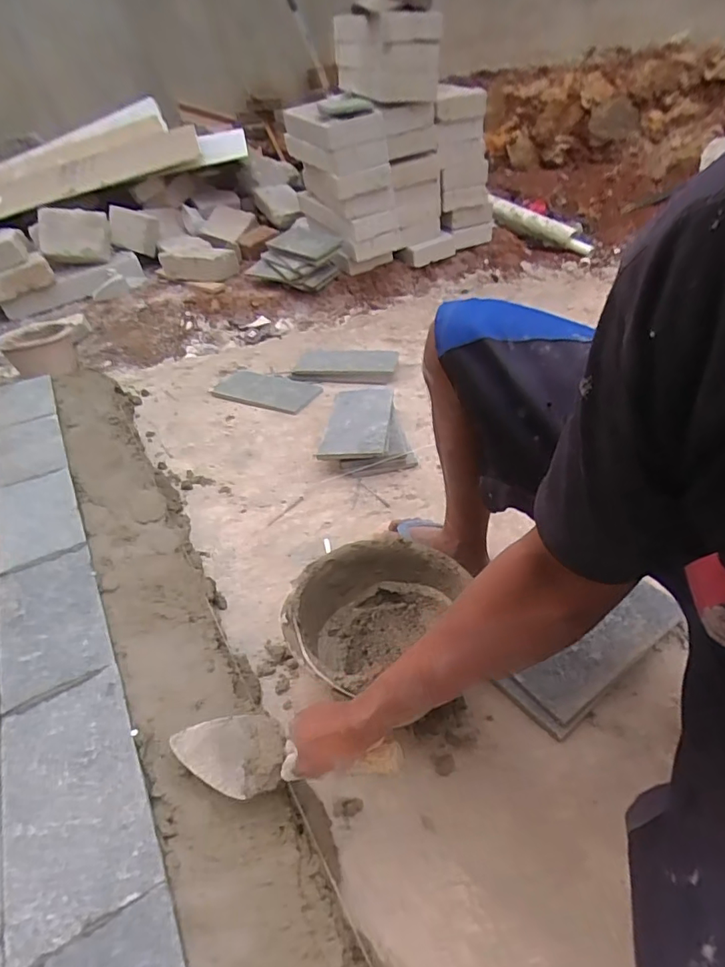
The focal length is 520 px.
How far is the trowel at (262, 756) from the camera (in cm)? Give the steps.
Edge pixels: (199, 779), (397, 743)
Actual size ≈ 22.5 cm
Size in pixels = √((397 - 199)² + (779 - 743)²) = 201 px
Depth = focal length × actual size / size in pixels = 520 × 22.5 / 201 = 58.2 cm
